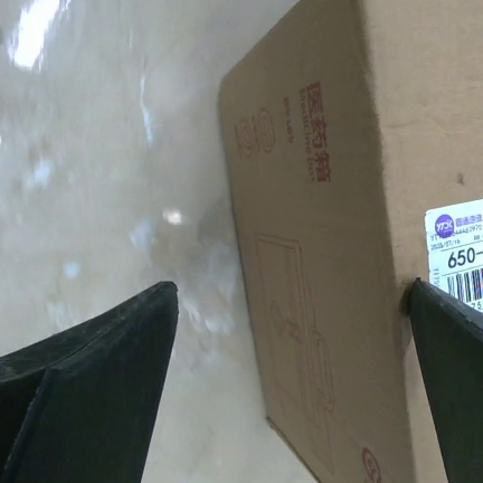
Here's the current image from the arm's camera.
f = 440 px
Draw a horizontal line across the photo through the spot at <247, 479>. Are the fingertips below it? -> no
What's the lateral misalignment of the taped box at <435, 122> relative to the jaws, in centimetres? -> right 4.7 centimetres
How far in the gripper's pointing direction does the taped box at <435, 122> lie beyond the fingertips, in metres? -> approximately 0.039 metres
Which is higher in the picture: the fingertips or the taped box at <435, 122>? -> the taped box at <435, 122>
